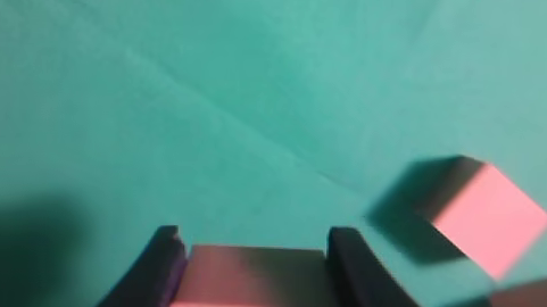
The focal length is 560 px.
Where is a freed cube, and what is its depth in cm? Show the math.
Pixel: (479, 209)
Edge pixels: (456, 245), (512, 182)
Size in pixels = sqrt((512 - 456)^2 + (245 - 182)^2) = 84 px
Physical size ≈ 3.0 cm
Distance = focal length * physical size / size in pixels = 560 * 3.0 / 84 = 20.0 cm
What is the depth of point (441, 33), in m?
0.231
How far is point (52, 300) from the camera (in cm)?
24.4
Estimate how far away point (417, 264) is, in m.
0.231
